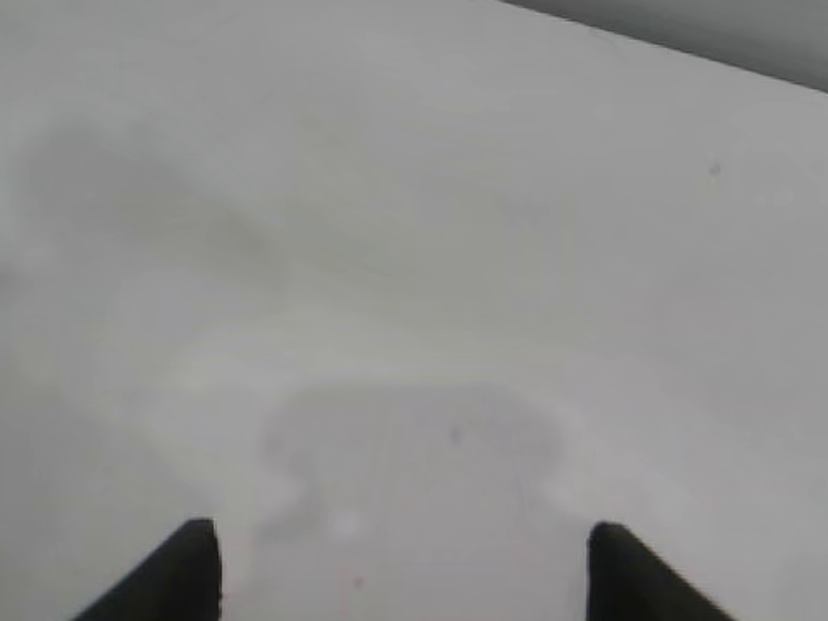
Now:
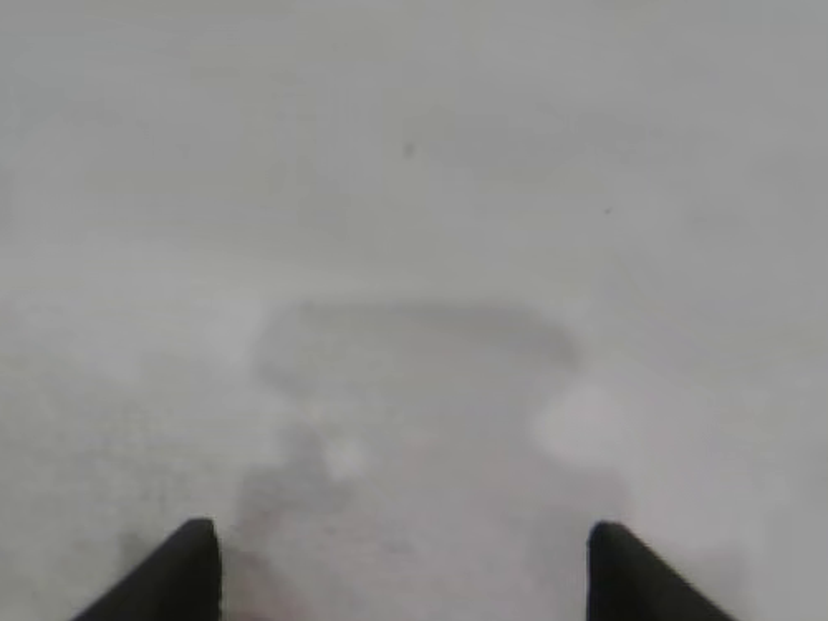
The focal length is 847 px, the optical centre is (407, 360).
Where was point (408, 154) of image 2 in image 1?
[452, 444]
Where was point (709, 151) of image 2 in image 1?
[727, 454]
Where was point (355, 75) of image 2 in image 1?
[406, 369]
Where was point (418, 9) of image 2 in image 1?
[463, 311]
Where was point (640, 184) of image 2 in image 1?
[664, 482]
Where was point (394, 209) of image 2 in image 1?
[439, 494]
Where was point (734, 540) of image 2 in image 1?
out of view
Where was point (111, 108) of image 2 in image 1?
[185, 391]
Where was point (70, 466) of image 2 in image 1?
out of view
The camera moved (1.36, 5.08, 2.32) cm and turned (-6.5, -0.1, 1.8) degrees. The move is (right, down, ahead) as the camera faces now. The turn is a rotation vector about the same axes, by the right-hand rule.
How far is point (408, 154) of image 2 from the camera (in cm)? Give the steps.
Same point in image 1: (452, 444)
Lens distortion: small
Without the rotation = (452, 444) rotated by (6.5, 0.1, -1.8) degrees = (454, 346)
Disparity in y = 346 - 154 = 192 px
Pixels from centre = 346 - 360 = -14 px
Depth = (focal length * move down - pixels from centre * move ahead) / disparity = (847 * 5.08 - (-14) * 2.32) / 192 = (4302.76 - (-32.48)) / 192 = 4335.24 / 192 = 22.6 cm
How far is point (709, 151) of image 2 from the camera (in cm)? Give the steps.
Same point in image 1: (727, 454)
Lens distortion: small
Without the rotation = (727, 454) rotated by (6.5, 0.1, -1.8) degrees = (728, 348)
Disparity in y = 348 - 151 = 197 px
Pixels from centre = 348 - 360 = -12 px
Depth = (focal length * move down - pixels from centre * move ahead) / disparity = (847 * 5.08 - (-12) * 2.32) / 197 = (4302.76 - (-27.84)) / 197 = 4330.6 / 197 = 22.0 cm
